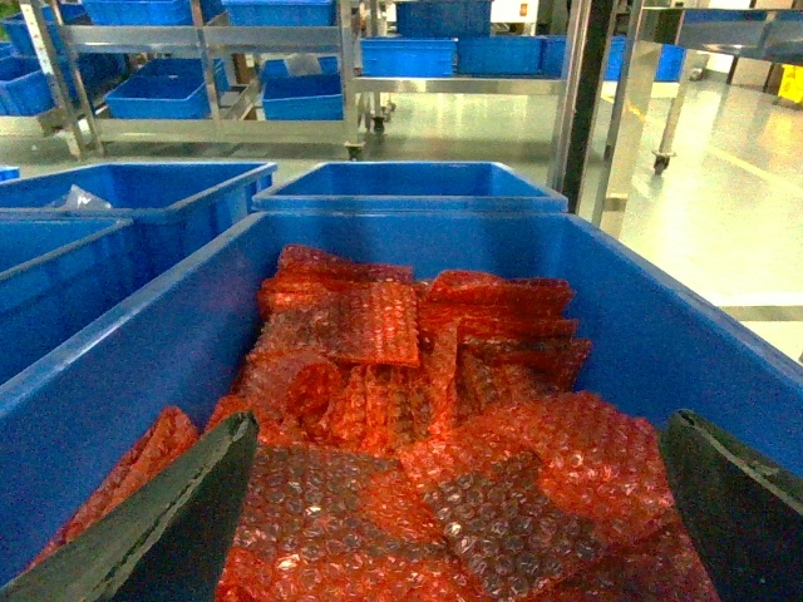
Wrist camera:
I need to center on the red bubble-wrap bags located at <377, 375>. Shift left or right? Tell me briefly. My answer: left.
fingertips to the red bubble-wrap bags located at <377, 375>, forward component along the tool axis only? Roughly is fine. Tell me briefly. Estimated 23 centimetres.
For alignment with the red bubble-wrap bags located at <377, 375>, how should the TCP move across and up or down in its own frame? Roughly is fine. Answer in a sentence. You'd move 4 centimetres to the left and 16 centimetres down.
